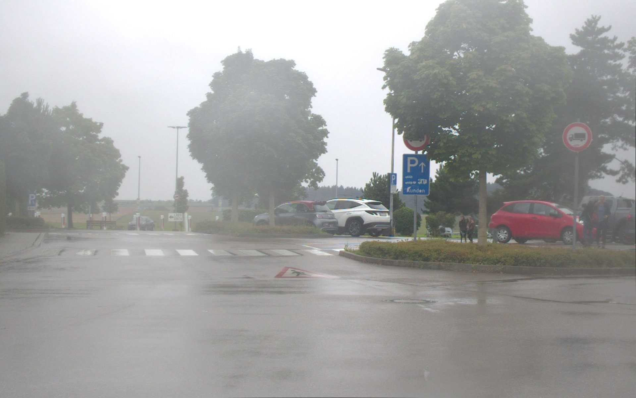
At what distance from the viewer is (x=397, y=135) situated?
24.7m

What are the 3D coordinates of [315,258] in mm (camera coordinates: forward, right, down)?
(25563, -5, 1409)

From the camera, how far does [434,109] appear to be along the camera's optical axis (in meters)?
23.7

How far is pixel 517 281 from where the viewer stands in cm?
2229

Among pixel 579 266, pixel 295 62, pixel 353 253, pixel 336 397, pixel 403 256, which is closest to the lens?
pixel 336 397

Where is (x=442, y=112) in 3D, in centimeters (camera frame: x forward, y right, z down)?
(2359, 263, -169)

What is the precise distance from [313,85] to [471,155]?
2164cm

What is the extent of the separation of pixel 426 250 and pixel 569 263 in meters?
2.93

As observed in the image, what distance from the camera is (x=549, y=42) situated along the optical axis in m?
23.9

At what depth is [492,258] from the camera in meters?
22.7

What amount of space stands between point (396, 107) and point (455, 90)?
1.93 m

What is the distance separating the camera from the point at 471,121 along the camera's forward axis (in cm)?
2335

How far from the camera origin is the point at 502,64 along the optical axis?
23335 millimetres

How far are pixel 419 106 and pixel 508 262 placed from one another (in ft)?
12.5

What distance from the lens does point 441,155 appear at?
24496 millimetres

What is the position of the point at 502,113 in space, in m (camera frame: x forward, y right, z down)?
(22.82, 3.74, -1.62)

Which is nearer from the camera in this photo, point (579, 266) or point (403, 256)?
point (579, 266)

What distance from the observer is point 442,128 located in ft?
79.3

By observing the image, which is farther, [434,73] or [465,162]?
[465,162]

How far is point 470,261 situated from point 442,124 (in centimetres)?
338

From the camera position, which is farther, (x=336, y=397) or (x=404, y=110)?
(x=404, y=110)

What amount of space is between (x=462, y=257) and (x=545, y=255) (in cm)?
167

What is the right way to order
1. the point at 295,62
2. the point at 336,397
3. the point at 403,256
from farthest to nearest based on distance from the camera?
the point at 295,62, the point at 403,256, the point at 336,397
